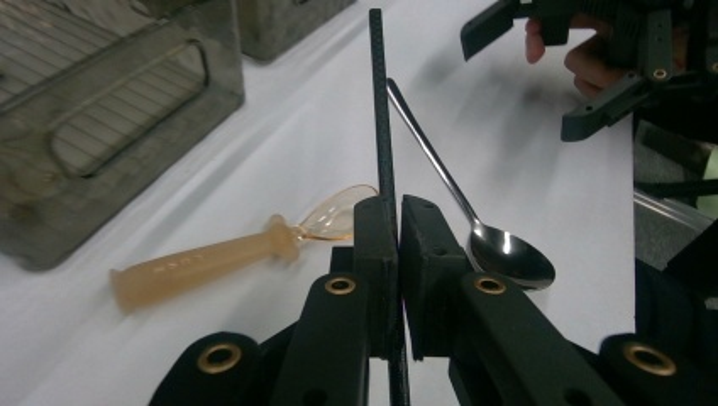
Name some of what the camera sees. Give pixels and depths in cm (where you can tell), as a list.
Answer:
- amber spoon (219, 257): 17.0 cm
- chopstick (381, 127)

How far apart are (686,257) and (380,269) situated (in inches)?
19.43

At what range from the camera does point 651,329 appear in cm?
28.8

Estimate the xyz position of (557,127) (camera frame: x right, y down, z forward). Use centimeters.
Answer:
(15.5, -5.9, 28.5)

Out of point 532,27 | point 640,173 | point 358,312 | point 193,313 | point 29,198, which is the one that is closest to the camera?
point 358,312

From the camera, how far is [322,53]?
290mm

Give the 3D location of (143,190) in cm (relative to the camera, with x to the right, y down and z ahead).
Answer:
(-11.5, -0.7, 19.5)

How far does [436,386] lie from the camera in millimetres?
164

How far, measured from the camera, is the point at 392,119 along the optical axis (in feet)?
0.852

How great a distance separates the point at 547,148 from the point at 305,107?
17.8 centimetres

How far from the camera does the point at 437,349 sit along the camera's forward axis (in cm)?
8.0

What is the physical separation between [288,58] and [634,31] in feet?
0.725

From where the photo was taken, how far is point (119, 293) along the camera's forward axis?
15.3 cm

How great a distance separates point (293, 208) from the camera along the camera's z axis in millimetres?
205

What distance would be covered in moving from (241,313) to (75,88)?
111 mm

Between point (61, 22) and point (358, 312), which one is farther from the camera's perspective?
point (61, 22)

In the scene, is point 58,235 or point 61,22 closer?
point 58,235

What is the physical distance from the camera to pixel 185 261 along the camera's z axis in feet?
0.534
